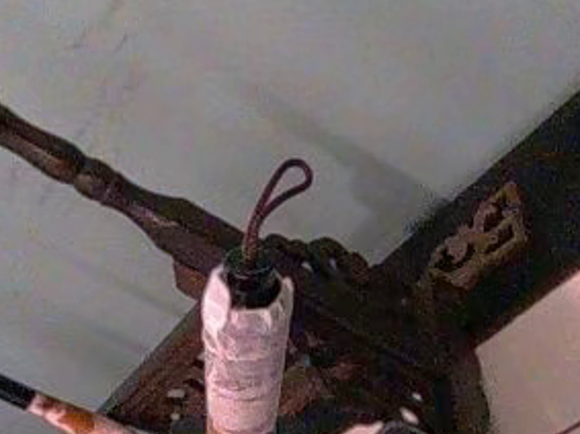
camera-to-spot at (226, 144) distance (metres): 0.383
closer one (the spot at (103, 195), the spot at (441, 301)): spot at (103, 195)
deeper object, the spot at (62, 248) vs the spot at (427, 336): spot at (62, 248)
